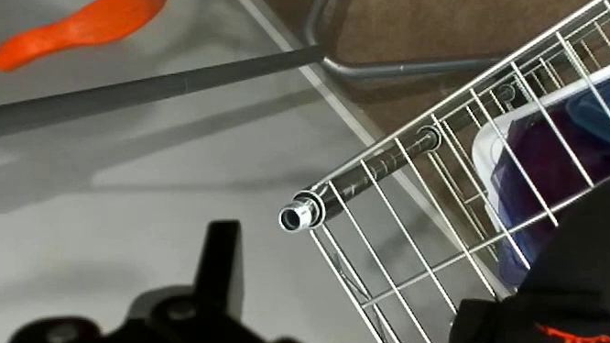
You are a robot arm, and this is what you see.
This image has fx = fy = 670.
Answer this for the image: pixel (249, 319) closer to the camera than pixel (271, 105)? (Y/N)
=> Y
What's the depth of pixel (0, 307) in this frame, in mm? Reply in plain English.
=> From where the picture was taken, pixel (0, 307) is about 642 millimetres away.
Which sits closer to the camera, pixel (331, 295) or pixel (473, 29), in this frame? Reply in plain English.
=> Comparing pixel (331, 295) with pixel (473, 29), the nearer to the camera is pixel (331, 295).
